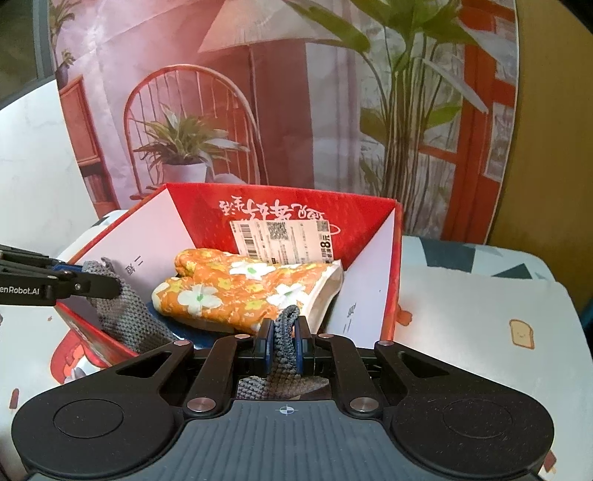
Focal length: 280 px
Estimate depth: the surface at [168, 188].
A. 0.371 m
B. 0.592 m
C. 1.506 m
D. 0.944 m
A
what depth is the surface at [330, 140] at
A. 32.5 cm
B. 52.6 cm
B
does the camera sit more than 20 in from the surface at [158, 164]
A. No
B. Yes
B
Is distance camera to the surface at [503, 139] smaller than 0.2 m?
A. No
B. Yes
A
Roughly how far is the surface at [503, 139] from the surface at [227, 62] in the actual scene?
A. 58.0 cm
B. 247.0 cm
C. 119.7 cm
A
